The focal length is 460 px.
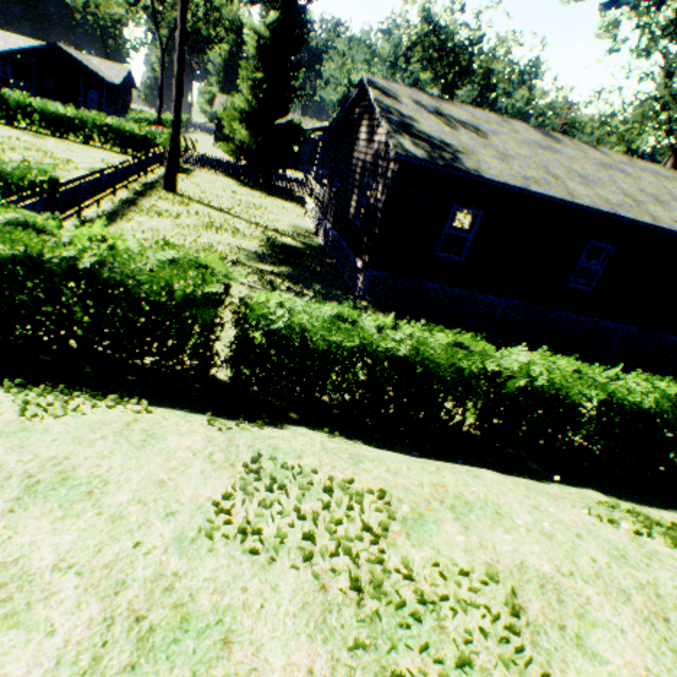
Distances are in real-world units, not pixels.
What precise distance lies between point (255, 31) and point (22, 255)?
1285 inches

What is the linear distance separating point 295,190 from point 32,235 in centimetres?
3452

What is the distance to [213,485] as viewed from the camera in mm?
4291

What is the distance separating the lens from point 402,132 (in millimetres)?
13990

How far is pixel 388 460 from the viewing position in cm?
575

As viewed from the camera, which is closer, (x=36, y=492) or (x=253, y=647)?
(x=253, y=647)

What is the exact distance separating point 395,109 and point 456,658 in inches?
616

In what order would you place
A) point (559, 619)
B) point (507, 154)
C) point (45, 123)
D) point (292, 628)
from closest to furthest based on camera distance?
point (292, 628)
point (559, 619)
point (507, 154)
point (45, 123)

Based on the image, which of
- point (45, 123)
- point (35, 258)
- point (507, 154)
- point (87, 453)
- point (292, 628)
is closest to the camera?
point (292, 628)

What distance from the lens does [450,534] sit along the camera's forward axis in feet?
14.0

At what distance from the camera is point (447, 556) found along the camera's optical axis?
3930mm

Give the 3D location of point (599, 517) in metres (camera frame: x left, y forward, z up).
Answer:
(-2.87, 5.25, -2.00)

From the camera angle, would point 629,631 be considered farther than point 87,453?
No

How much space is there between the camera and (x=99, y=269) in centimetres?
656

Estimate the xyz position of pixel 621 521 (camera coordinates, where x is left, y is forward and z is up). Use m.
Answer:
(-3.20, 5.42, -2.11)

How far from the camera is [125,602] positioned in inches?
111

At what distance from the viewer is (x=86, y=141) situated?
33.4 metres

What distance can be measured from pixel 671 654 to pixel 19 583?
4648mm

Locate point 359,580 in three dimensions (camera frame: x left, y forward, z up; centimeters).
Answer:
(-15, 343, -186)

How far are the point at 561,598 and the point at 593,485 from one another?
224 inches

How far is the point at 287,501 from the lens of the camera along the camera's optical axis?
4270 millimetres

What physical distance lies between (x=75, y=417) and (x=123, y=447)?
122cm

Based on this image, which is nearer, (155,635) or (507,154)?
(155,635)
